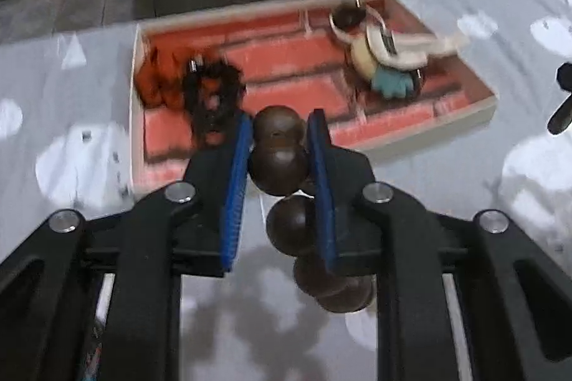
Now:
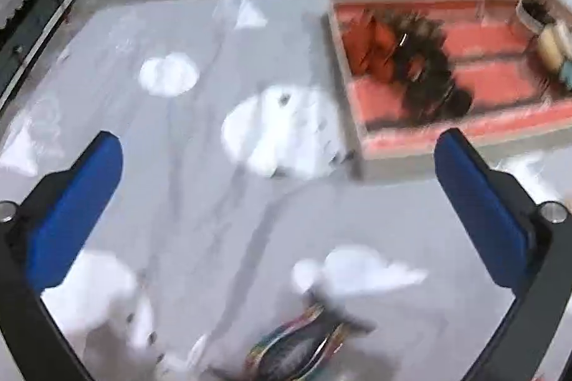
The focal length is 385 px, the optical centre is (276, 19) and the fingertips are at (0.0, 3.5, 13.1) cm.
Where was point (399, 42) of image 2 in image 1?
[187, 71]
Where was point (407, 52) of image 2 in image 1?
[194, 81]
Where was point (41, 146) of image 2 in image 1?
out of view
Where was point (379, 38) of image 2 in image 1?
[161, 70]
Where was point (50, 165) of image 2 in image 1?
out of view
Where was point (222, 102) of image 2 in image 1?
[38, 142]
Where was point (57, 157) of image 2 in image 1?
out of view
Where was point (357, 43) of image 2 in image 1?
[145, 77]
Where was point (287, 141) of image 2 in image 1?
[85, 174]
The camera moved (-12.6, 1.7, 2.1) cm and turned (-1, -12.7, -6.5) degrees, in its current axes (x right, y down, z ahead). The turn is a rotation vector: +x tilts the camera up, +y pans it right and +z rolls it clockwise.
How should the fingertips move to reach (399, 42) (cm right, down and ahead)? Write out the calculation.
In image 1: (187, 71)
Lens distortion: small
With the camera's turn undone = (187, 71) rotated by (1, 12.7, 6.5) degrees = (269, 58)
Shift in x = 269 − 399 = -130 px
Pixels from centre = 269 − 276 = -7 px
Depth = (focal length × move right − pixels from centre × move ahead) / shift = (385 × (-12.6) − (-7) × 2.1) / (-130) = (-4851 − (-14.7)) / (-130) = -4836.3 / (-130) = 37.2 cm
Right of the camera ≈ 12.3 cm
Down from the camera ≈ 2.3 cm
From the fingertips = (right, down, depth) − fingertips = (12.3, 2.3, 37.2) − (0.0, 3.5, 13.1) = (12.3, -1.2, 24.1) cm
Would closing now pinch that exact spot? no
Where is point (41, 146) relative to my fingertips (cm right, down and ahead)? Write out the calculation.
In image 1: out of view, so can't triangulate
Depth by eye ≈ 28.1 cm
Right of the camera ≈ -20.9 cm
Down from the camera ≈ 11.3 cm
From the fingertips = (right, down, depth) − fingertips = (-20.9, 11.3, 28.1) − (0.0, 3.5, 13.1) = (-20.9, 7.8, 15.0) cm
Would closing now pinch that exact spot? no
